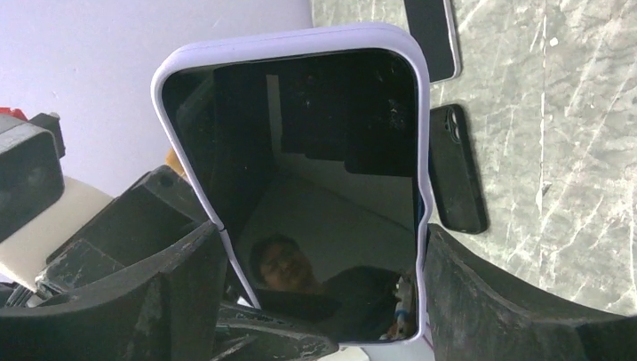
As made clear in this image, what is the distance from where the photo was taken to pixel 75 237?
0.178 metres

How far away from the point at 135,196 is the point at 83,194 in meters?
0.023

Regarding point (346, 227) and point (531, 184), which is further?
point (531, 184)

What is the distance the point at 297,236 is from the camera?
138 millimetres

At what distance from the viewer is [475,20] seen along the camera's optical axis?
0.366 m

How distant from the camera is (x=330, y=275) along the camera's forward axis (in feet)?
0.482

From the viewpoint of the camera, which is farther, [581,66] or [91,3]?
[91,3]

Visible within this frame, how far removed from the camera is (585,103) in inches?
11.19

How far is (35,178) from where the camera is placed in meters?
0.174

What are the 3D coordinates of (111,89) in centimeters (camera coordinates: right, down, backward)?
(-35.4, -15.6, -68.0)

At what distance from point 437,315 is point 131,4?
73.1 cm

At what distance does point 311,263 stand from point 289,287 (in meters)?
0.018

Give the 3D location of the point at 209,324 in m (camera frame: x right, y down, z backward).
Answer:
(-0.033, 0.044, -0.118)

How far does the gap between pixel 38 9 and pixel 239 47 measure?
27.79 inches

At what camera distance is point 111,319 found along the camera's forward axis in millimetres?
70

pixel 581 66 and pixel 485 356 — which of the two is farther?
pixel 581 66

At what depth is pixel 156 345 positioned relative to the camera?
87mm

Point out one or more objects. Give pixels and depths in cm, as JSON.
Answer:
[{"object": "phone", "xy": [314, 163], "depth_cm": 11.9}, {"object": "lavender case", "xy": [289, 41], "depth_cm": 9.7}]
